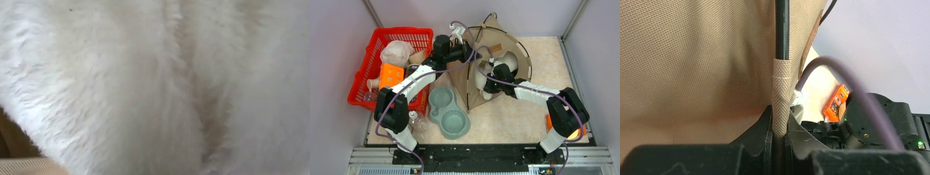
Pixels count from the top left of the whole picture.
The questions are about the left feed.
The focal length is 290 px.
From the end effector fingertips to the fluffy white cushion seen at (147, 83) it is 61 mm.
